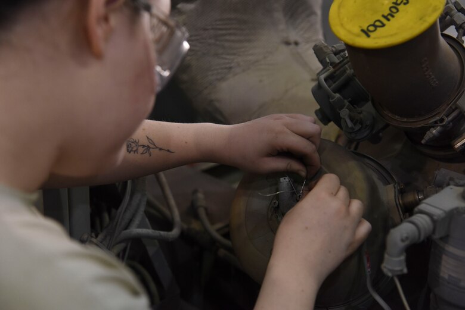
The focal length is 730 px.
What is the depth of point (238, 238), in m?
1.182
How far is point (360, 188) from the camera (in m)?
1.137
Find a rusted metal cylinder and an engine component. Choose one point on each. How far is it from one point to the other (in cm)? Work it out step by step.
Rusted metal cylinder: pixel (410, 77), depth ≈ 105.3 cm
Engine component: pixel (285, 194), depth ≈ 114.1 cm
Gap in the image plane ≈ 24.5 cm
Depth gap = 114.1 - 105.3 = 8.8 cm
Distance = √(gap in the image plane² + depth gap²) = √(24.5² + 8.8²) = 26.0 cm
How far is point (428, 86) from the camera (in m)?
1.074
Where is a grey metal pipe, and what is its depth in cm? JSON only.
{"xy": [403, 241], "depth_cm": 94.0}
